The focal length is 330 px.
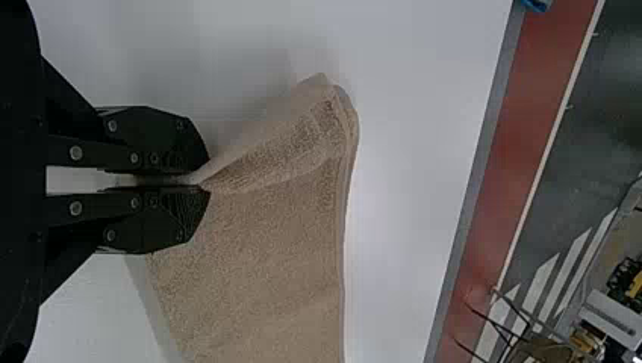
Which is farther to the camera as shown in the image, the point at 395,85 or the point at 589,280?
the point at 589,280

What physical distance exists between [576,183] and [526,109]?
76.90 inches

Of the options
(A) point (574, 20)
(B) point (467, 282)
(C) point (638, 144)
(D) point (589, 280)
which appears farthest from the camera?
(D) point (589, 280)

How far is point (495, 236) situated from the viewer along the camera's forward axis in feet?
9.087

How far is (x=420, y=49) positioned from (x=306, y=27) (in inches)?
4.61

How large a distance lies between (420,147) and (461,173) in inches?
3.84

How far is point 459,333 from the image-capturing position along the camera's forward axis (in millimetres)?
3269

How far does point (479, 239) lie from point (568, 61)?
4.621 feet

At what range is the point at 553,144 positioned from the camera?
2674 millimetres

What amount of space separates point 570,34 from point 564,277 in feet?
13.862

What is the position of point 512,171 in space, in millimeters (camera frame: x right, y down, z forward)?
(1422, -63, 2423)

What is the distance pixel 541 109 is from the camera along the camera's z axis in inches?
90.12

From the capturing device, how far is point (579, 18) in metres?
2.066

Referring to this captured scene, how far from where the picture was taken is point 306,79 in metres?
0.242

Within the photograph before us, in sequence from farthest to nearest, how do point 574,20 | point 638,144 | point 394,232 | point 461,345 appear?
point 638,144
point 461,345
point 574,20
point 394,232

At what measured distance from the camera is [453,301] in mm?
2825

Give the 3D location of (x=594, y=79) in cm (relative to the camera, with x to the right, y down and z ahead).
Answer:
(219.7, -81.2, 261.1)

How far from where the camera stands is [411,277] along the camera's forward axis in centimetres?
44.8

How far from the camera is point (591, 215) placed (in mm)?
4363

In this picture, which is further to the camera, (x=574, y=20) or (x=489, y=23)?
(x=574, y=20)

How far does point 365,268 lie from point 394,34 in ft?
0.819

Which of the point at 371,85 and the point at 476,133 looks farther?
the point at 476,133

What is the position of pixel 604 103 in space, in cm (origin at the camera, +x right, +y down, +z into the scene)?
(259.3, -70.1, 296.7)
